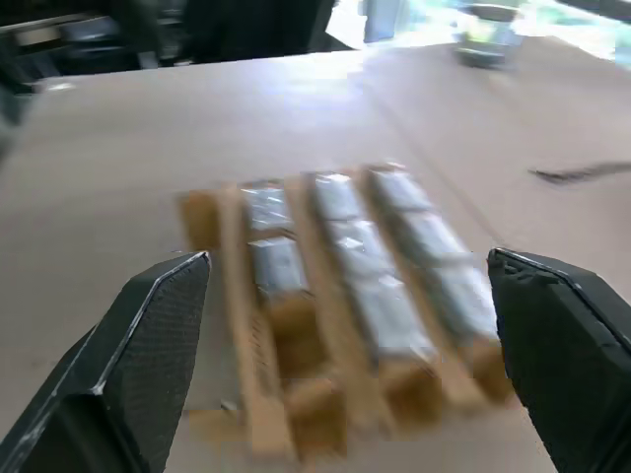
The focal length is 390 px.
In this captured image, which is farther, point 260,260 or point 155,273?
point 260,260

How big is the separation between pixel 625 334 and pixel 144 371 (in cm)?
7.8

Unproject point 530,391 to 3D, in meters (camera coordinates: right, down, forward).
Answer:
(0.045, 0.032, 0.079)

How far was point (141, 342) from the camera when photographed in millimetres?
65

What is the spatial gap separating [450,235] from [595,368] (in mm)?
172

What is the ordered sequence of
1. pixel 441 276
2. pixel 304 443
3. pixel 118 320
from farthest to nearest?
1. pixel 441 276
2. pixel 304 443
3. pixel 118 320

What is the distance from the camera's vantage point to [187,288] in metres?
0.087

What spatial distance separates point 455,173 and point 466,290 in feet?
0.594

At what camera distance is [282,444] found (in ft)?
0.504

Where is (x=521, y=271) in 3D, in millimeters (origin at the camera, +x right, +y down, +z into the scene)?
(46, 8, 85)

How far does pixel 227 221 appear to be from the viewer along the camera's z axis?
236 mm

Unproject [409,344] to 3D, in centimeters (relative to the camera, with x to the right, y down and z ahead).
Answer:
(4.5, 4.9, 17.6)

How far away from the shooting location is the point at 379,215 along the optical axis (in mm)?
239

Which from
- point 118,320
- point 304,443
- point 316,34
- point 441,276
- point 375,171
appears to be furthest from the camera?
point 316,34

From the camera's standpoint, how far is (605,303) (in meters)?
0.066

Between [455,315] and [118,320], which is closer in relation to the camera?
[118,320]

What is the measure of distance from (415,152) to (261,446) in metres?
0.311

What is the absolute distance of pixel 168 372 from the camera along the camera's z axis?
7.3 cm

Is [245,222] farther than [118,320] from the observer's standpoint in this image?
Yes

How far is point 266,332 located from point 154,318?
0.125 meters

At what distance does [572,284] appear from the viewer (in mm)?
71

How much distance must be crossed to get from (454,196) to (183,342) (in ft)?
0.960

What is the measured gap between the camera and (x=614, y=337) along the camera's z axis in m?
0.061
